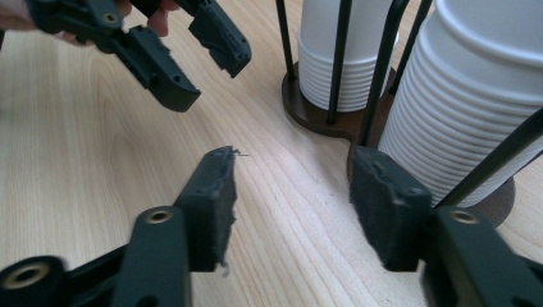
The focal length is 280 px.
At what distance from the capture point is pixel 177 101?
131mm

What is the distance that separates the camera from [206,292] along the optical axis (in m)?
0.18

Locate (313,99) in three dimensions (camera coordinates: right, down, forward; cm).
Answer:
(3.6, -4.6, 23.6)

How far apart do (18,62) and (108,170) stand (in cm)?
26.0

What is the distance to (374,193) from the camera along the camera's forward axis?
3.33 inches

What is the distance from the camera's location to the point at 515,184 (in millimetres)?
194

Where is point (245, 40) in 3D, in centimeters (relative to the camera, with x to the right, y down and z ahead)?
(-1.5, -6.7, 16.5)

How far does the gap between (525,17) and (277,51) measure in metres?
0.25

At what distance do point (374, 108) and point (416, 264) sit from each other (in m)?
0.11

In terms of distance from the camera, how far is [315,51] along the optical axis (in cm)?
20.1

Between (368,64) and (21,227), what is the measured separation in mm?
293

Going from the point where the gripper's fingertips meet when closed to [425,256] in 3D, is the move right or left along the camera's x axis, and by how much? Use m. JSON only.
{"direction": "right", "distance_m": 0.032}

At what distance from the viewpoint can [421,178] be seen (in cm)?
16.3

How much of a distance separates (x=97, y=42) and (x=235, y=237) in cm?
13.9

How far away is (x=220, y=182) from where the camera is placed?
0.07 metres

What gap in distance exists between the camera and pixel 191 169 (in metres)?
0.23

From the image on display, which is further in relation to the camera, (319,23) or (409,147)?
(319,23)

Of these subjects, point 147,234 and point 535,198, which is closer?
point 147,234

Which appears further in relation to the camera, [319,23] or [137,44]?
[319,23]

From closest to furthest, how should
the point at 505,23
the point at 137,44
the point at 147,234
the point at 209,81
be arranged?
the point at 147,234
the point at 505,23
the point at 137,44
the point at 209,81

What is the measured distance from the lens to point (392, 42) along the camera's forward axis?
13.5cm

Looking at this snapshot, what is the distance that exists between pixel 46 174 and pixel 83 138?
0.04 m

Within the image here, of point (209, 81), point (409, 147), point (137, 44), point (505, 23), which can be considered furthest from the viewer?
point (209, 81)

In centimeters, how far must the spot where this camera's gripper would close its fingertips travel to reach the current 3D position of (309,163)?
11.3

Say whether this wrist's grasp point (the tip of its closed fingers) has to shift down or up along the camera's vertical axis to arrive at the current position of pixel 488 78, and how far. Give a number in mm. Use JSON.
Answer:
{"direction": "up", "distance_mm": 34}

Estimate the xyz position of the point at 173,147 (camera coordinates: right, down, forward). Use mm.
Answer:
(-87, -5, 248)

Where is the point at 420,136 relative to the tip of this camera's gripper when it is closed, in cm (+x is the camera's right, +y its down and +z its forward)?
(7.0, -1.5, 3.3)
